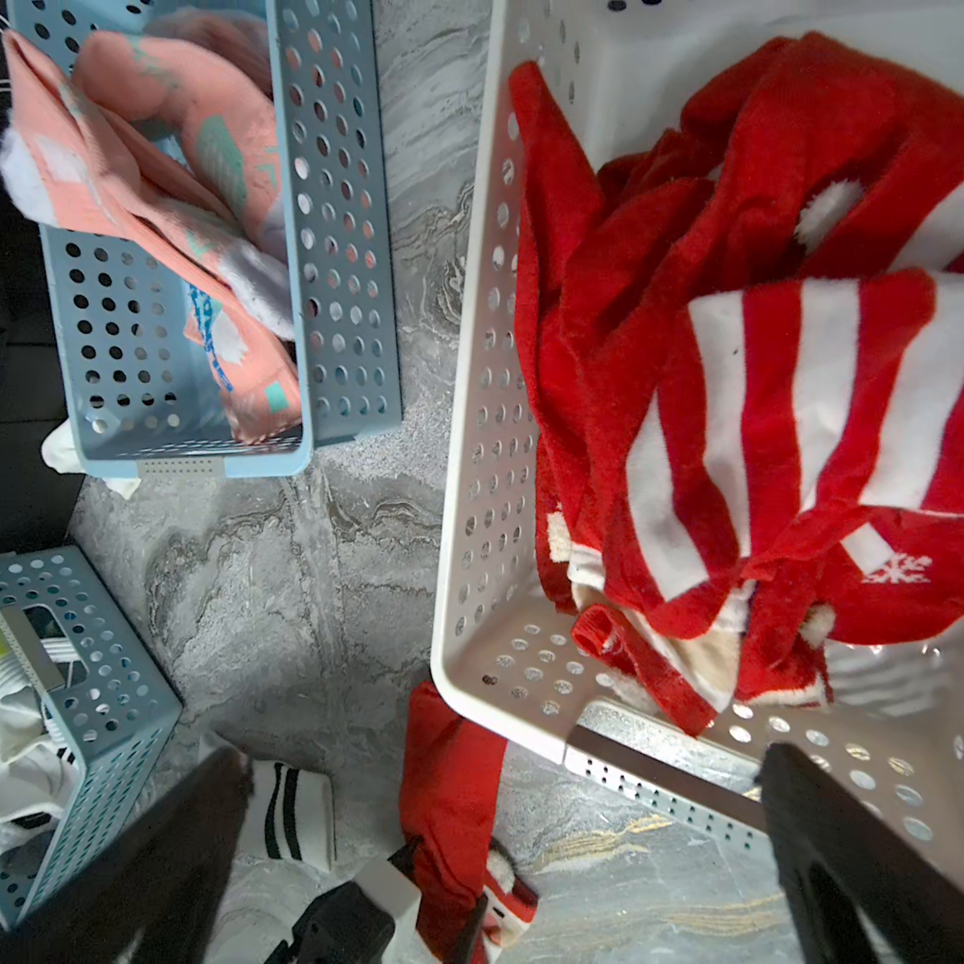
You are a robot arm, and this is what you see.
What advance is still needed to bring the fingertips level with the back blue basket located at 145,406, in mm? Measured along the approach axis, the fingertips are short of the back blue basket located at 145,406 by 291 millimetres.
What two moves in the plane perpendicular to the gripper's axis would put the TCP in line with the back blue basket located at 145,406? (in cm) The sideways and vertical offset from the gripper's axis to the back blue basket located at 145,406 is 25.8 centimetres left and 4.2 centimetres down.
